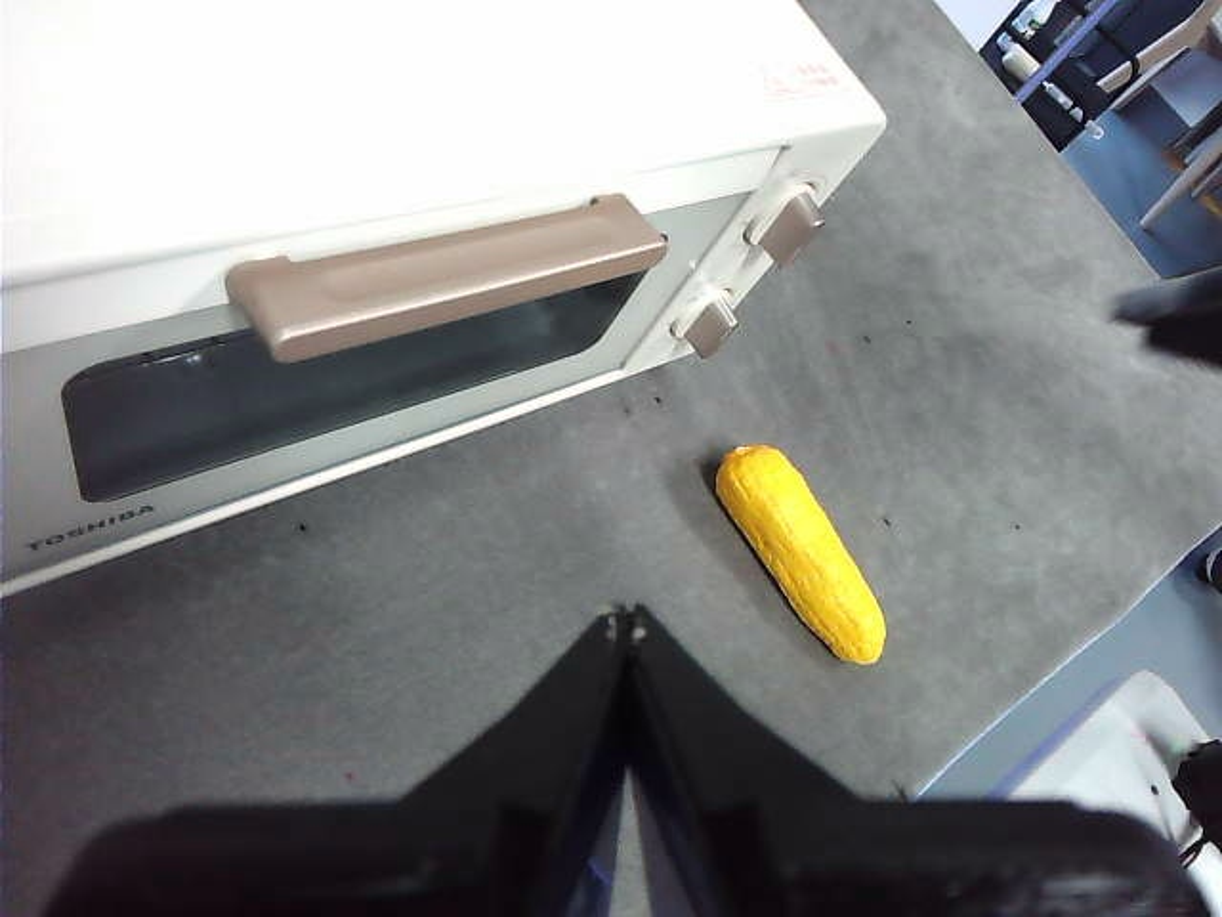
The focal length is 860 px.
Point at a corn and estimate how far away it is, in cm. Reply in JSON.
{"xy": [766, 495], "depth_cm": 47.1}
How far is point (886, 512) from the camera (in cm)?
55.1
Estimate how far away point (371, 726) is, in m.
0.367
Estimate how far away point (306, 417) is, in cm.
32.4
